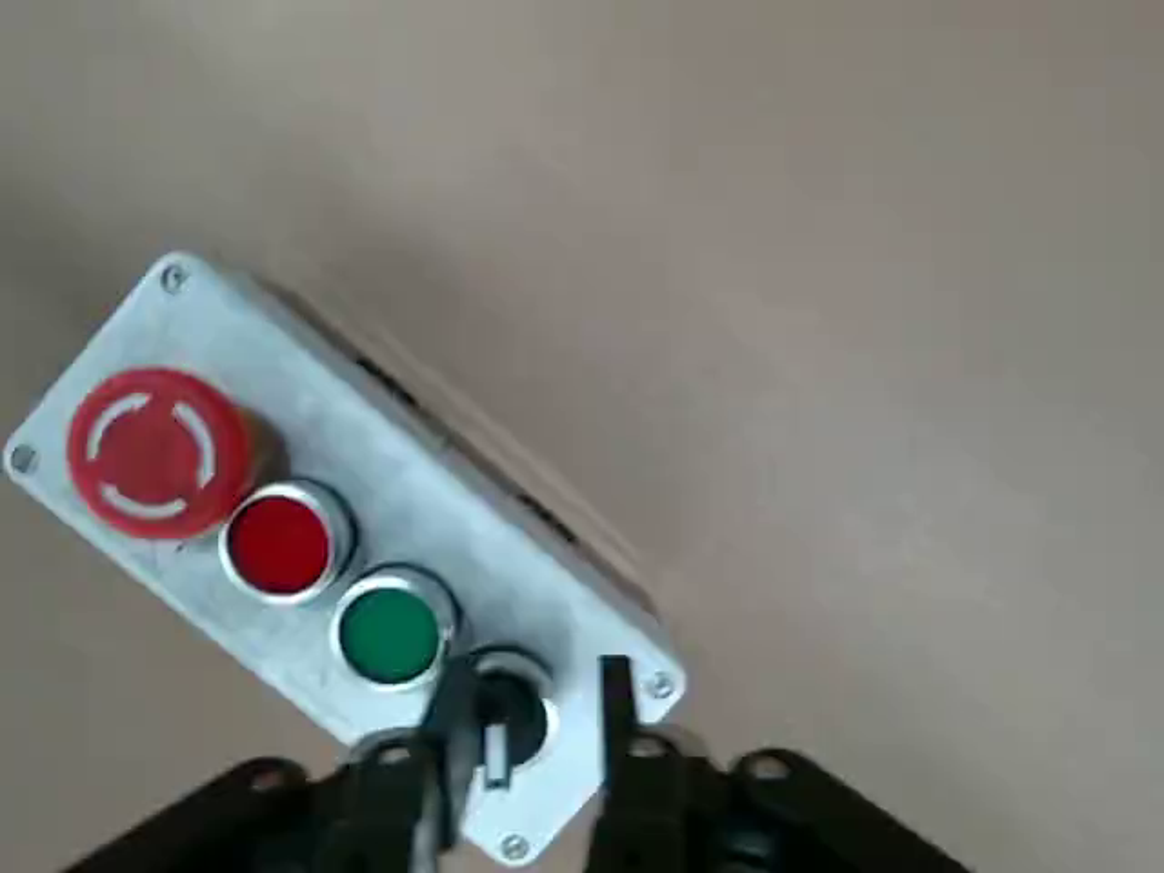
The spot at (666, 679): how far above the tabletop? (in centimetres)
Its height is 6.6 cm.

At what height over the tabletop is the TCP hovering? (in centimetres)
The tips are 8.9 cm up.

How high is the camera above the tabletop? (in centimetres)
The camera is at 23.9 cm.

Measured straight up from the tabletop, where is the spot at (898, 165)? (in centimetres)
It's 0.0 cm up.

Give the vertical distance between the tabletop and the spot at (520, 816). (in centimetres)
Its height is 6.8 cm.

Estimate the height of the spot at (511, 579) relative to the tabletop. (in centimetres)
It's 6.8 cm up.

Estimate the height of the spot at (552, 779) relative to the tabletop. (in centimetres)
It's 6.8 cm up.

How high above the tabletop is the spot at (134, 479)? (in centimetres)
Its height is 8.6 cm.

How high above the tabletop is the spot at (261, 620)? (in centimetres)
It's 6.8 cm up.

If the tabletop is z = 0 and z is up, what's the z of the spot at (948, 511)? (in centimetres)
Its height is 0.0 cm.

